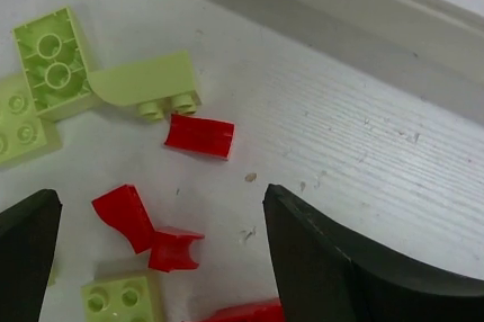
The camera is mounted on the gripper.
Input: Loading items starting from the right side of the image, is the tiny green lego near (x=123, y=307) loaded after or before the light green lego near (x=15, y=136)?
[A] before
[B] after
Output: [A] before
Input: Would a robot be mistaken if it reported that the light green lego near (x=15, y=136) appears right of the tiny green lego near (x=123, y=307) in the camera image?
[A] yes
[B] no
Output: [A] yes
